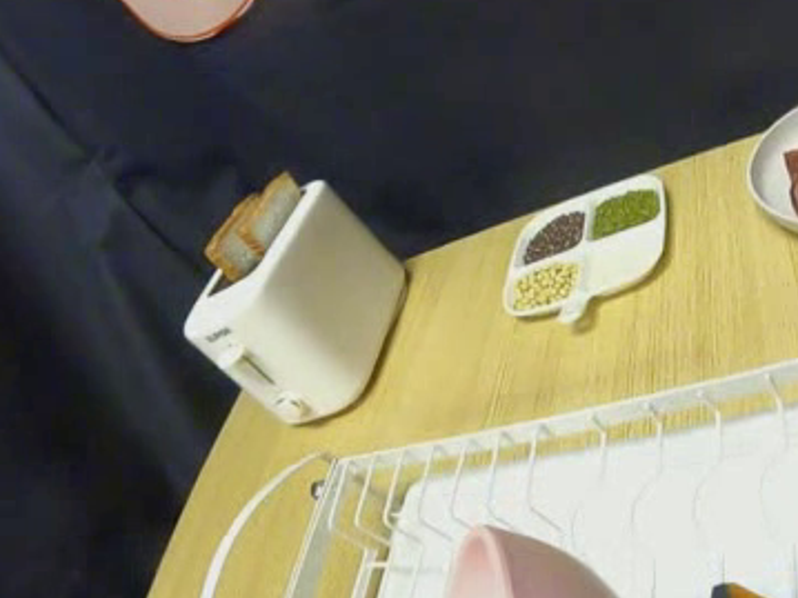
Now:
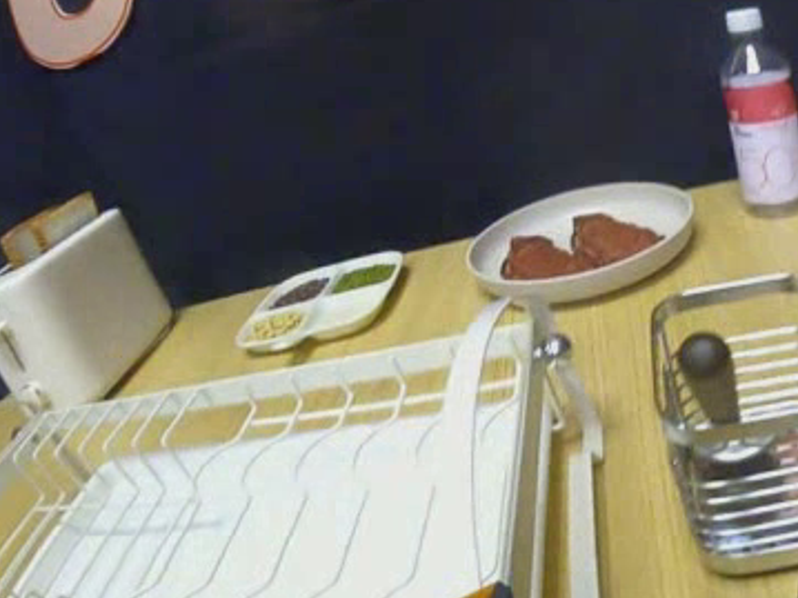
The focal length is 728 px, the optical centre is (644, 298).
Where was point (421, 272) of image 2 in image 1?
[687, 198]
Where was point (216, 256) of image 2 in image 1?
[430, 185]
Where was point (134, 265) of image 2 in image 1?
[354, 234]
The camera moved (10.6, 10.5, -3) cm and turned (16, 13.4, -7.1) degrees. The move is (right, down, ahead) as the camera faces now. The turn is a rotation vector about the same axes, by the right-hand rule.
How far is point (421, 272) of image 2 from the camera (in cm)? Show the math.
In image 1: (687, 198)
Lens distortion: too large to triangulate
Depth by eye ≈ 66.4 cm
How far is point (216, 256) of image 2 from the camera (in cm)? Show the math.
In image 1: (430, 185)
Lens distortion: too large to triangulate
Depth by eye ≈ 82.5 cm
